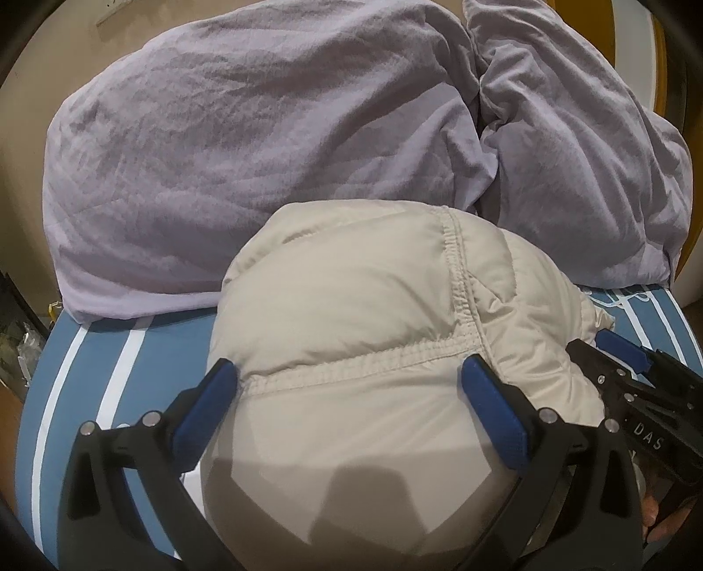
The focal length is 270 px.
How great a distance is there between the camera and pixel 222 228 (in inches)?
7.99

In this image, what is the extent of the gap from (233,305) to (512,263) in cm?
15.2

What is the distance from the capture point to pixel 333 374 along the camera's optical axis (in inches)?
4.09

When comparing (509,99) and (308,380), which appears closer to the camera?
(308,380)

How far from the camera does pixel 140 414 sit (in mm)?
173

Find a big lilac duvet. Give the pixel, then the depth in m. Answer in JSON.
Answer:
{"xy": [263, 145], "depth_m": 0.181}

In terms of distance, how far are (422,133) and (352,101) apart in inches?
2.79

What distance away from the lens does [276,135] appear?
0.586 feet

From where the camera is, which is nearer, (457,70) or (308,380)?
(308,380)

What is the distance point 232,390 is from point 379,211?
0.379 feet

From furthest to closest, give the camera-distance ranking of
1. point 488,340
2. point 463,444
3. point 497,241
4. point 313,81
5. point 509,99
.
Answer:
point 509,99, point 313,81, point 497,241, point 488,340, point 463,444

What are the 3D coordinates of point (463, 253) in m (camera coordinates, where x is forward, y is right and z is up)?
(0.129, 0.058, 0.017)

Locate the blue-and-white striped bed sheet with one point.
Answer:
(96, 359)

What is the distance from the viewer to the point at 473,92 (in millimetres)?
214

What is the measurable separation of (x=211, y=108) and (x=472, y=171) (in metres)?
0.239

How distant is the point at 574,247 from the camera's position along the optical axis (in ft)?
0.755

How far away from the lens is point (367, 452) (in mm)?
87

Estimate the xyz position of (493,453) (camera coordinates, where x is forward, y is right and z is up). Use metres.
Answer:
(0.079, 0.055, -0.064)

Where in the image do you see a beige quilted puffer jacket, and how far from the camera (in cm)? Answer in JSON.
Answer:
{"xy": [351, 307], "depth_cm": 11.1}

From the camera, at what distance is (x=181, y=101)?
5.84 inches
